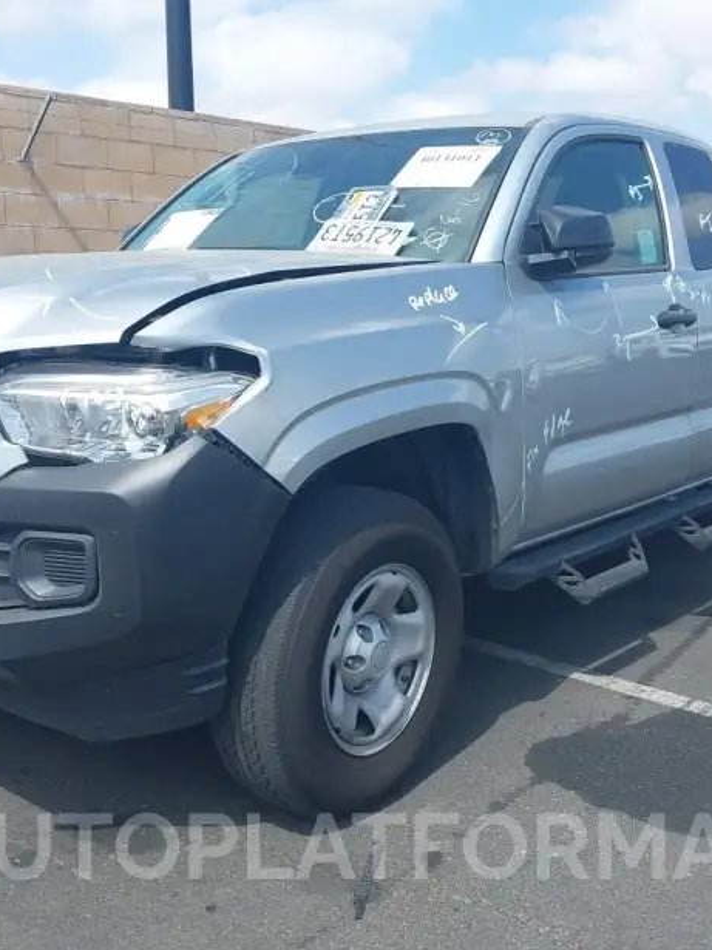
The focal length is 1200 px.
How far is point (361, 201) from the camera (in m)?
4.336
